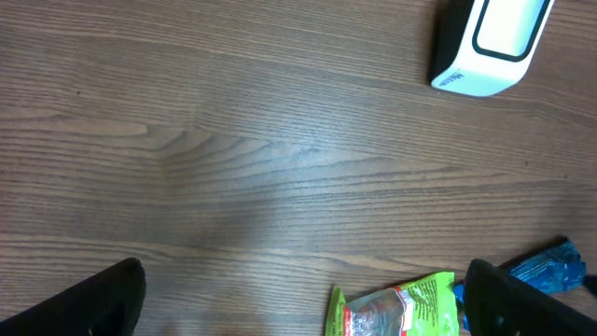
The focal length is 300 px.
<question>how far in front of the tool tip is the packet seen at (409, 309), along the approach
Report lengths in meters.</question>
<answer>0.172 meters.</answer>
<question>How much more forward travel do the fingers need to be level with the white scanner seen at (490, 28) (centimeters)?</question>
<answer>28.0 centimeters.</answer>
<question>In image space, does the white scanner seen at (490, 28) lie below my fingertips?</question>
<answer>No.</answer>
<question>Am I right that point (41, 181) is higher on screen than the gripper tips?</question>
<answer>Yes.</answer>
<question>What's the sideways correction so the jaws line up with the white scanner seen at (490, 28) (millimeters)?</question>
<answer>Right: 201 millimeters.</answer>
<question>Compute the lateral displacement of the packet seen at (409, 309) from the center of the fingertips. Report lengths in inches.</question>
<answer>Right: 5.0 inches.</answer>
